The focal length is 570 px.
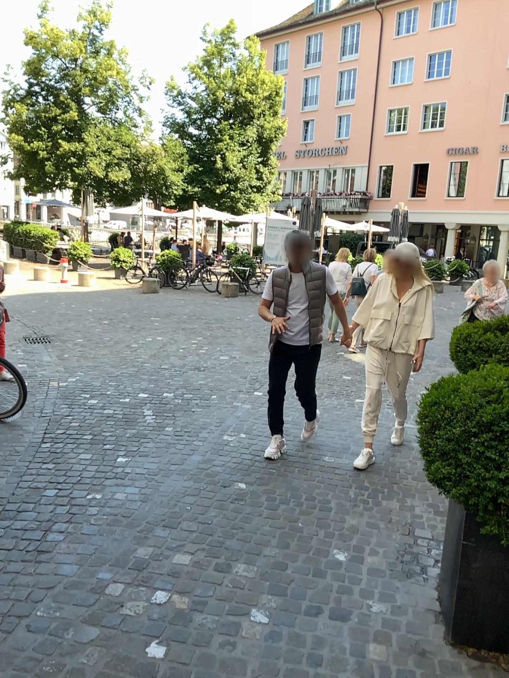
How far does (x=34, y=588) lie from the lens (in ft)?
8.54

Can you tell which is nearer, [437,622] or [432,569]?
[437,622]

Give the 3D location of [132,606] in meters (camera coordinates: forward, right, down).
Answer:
(2.49, -0.54, 1.19)

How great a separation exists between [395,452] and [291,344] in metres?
1.26

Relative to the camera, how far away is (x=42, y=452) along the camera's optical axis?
4223 mm

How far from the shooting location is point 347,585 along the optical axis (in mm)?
2727

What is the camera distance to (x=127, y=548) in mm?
2963

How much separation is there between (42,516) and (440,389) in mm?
2340

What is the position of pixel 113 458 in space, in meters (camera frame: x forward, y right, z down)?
(4.19, -1.05, 0.90)

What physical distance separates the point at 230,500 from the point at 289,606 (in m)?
1.12

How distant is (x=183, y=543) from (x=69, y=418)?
2.34m

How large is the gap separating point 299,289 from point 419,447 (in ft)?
6.38

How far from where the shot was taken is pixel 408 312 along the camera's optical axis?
4.23m

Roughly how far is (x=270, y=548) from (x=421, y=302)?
7.12ft

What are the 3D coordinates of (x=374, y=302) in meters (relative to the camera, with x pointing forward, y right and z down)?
(4.32, 0.90, -0.27)

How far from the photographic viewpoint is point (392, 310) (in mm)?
4262

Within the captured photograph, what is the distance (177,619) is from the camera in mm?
2412

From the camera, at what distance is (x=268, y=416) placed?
4438 millimetres

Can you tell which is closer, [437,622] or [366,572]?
[437,622]

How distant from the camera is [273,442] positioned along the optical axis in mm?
4293
